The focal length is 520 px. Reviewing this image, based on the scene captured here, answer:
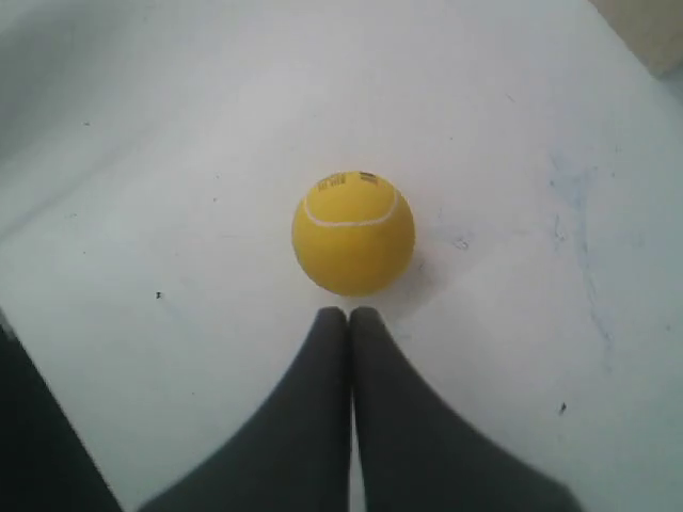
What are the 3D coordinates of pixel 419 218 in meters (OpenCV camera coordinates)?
(0.043, -0.009, 0.284)

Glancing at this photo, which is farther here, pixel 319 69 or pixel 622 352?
pixel 319 69

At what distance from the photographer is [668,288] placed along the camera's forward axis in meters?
0.274

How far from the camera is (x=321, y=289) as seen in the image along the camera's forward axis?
0.281 m

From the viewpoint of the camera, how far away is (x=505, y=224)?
28.2cm

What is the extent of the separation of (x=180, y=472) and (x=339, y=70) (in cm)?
23.0

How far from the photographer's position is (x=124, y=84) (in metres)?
0.303

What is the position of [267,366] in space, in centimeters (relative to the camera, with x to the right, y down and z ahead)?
(-3.8, 6.9, 27.6)

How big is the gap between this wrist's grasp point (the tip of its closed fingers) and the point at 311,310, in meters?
0.160

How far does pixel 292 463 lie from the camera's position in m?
0.069

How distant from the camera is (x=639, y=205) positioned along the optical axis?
0.281 m

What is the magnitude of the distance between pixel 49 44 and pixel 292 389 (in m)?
0.305

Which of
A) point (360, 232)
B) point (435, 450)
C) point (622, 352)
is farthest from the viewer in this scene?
point (622, 352)

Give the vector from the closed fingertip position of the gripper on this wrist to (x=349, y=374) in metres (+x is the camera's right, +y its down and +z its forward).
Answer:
(0.002, -0.003, -0.014)

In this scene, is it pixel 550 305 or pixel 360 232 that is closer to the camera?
pixel 360 232

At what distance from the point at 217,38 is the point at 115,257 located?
137 mm

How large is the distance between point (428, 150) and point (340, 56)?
2.93 inches

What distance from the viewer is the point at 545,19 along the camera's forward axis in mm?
299

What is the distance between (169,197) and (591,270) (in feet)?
0.753

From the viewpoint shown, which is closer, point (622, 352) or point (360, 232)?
point (360, 232)

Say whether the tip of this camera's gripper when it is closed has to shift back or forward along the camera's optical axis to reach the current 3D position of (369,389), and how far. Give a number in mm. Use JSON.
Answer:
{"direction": "back", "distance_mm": 28}

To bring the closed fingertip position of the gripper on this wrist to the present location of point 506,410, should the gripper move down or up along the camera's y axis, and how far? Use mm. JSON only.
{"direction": "down", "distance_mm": 57}

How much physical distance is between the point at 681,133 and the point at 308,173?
0.662ft

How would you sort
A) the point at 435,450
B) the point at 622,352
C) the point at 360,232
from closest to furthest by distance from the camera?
the point at 435,450, the point at 360,232, the point at 622,352

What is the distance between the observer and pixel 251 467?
0.067 m

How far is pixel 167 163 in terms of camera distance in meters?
0.295

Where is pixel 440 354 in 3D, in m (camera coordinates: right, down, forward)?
(0.052, 0.063, 0.273)
